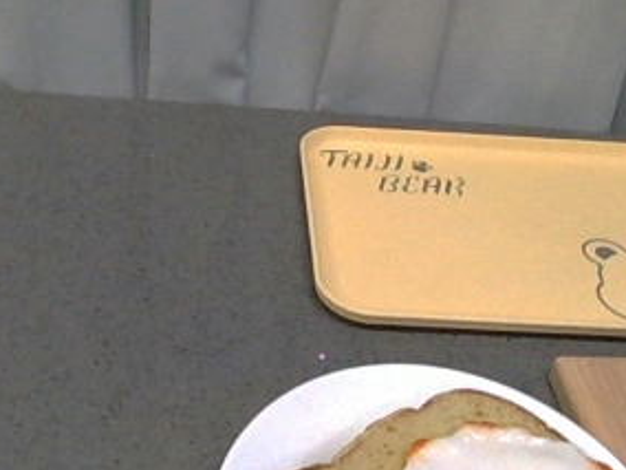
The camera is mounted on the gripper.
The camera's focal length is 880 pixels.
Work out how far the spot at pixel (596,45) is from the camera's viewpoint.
74.4 cm, roughly.
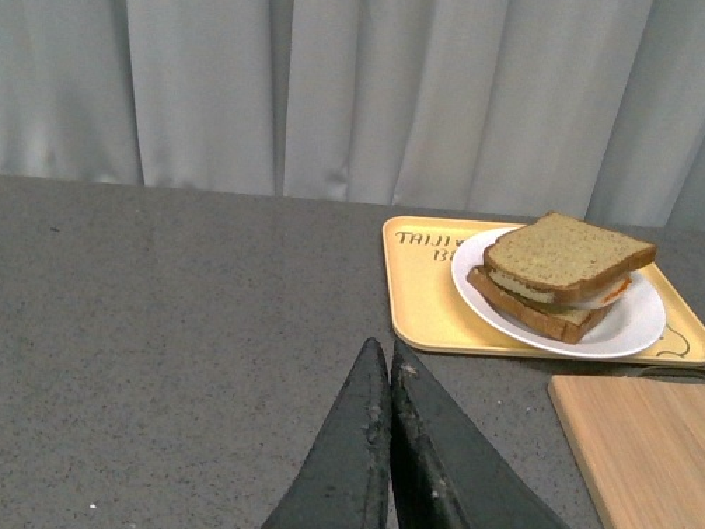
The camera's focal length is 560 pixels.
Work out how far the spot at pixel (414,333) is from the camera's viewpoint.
53.0 cm, roughly.
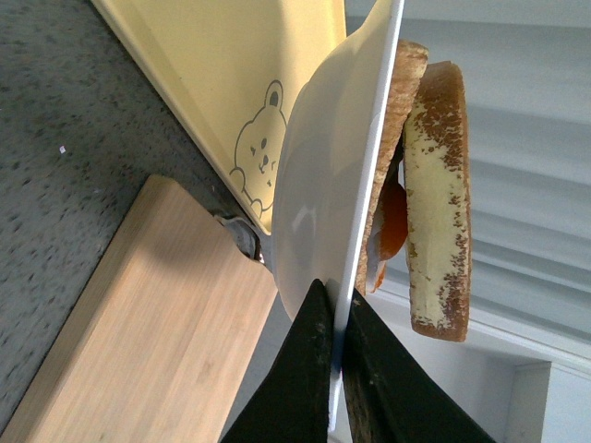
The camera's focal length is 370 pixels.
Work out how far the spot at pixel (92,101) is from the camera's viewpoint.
14.6 cm, roughly.
